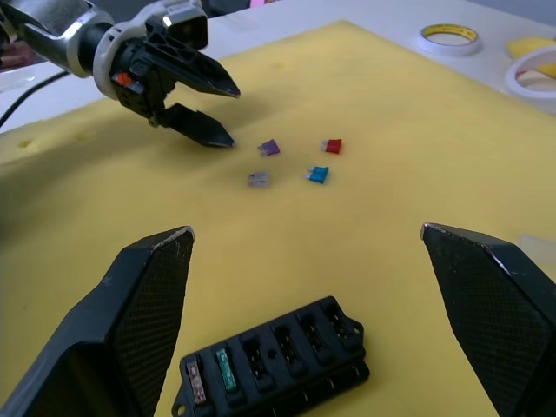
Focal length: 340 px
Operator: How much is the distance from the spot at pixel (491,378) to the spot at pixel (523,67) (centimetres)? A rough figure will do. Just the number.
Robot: 43
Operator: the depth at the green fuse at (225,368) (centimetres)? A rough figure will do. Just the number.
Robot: 16
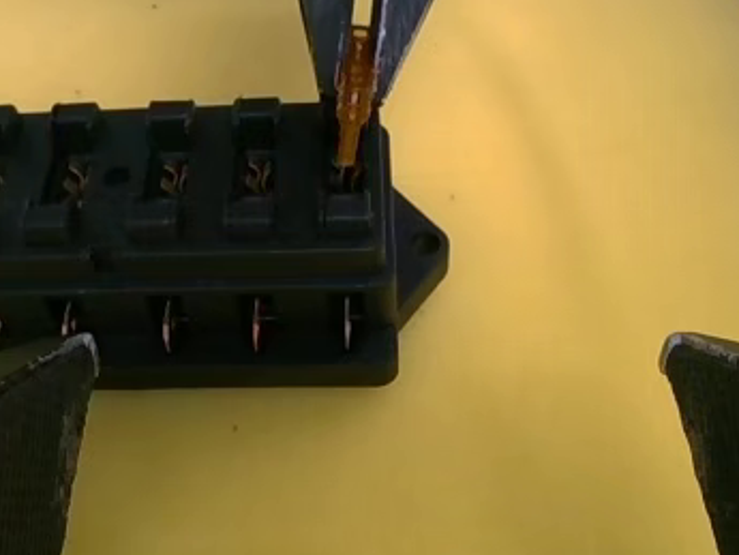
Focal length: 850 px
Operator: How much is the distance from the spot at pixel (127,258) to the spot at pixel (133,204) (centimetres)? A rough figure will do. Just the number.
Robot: 1
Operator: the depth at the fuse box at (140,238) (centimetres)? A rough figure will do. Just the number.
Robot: 12
